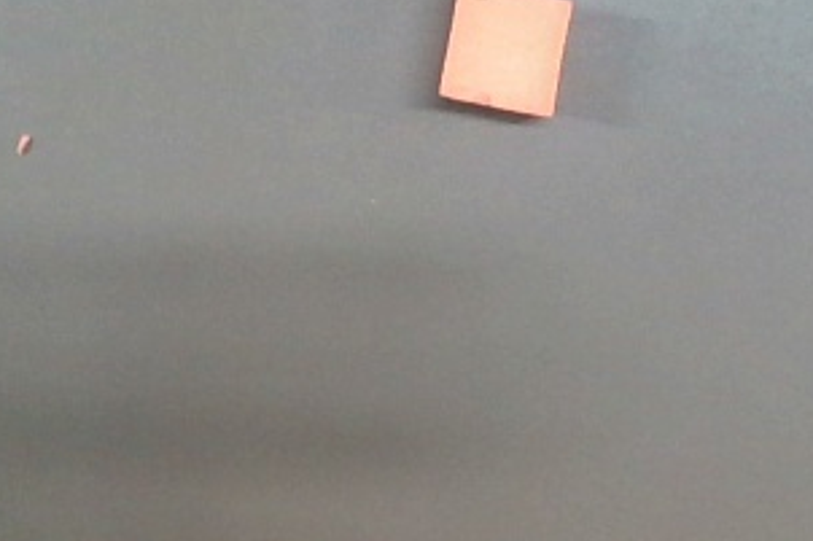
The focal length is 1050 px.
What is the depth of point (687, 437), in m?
0.67
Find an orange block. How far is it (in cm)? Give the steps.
Location: (510, 36)
Opposite edges: (451, 38), (562, 59)
Apparent size = √((562 - 451)² + (59 - 38)²) = 113 px
Real size ≈ 6.0 cm
Depth = focal length × real size / apparent size = 1050 × 6.0 / 113 = 55.8 cm
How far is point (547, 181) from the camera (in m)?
0.63
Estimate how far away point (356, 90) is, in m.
0.62
